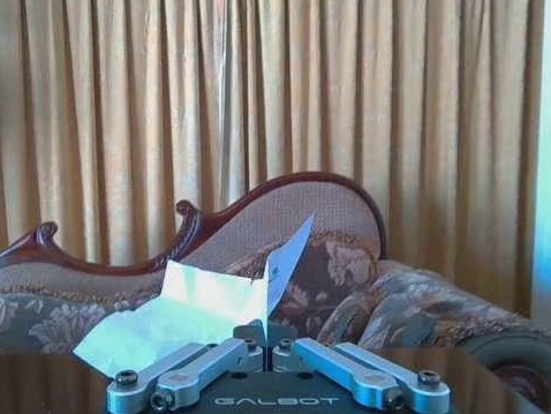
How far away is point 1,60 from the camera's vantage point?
2.182 m

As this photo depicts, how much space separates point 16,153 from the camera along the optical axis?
221.8 centimetres

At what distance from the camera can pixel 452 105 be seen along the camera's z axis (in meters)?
2.422

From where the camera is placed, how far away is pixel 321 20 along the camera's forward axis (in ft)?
7.761

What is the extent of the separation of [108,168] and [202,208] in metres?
0.518

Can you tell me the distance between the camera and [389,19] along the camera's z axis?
7.819ft

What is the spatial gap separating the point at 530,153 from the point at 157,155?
6.277ft

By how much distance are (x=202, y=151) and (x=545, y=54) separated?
1580 millimetres

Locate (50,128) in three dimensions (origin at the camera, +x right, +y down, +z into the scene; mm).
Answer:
(-1144, -400, 2221)

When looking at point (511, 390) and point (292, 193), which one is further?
point (292, 193)

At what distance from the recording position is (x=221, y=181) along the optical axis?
231.3 cm

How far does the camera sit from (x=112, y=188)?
226.1 centimetres

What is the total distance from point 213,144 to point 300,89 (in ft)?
1.738

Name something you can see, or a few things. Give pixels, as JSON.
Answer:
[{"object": "scrap", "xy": [188, 318]}]

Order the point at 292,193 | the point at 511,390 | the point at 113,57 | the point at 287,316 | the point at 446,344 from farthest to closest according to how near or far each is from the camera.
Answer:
the point at 113,57 > the point at 292,193 > the point at 287,316 > the point at 446,344 > the point at 511,390

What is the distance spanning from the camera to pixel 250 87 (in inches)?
91.51

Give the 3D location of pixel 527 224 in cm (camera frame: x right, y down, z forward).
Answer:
(130.9, 9.3, 245.3)

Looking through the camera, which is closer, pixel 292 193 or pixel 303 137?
pixel 292 193
